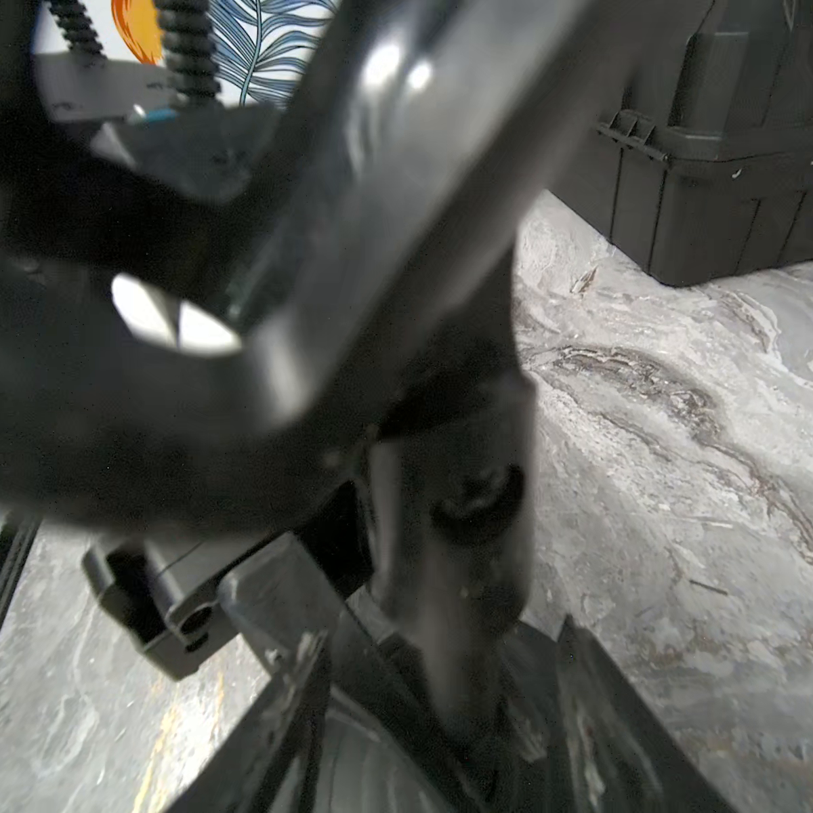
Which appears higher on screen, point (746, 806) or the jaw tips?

the jaw tips

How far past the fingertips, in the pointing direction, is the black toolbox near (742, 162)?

29.9 cm

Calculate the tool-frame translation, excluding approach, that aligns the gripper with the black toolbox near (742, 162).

20.6 cm to the right; 8.4 cm up

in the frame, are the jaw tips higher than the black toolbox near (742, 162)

no

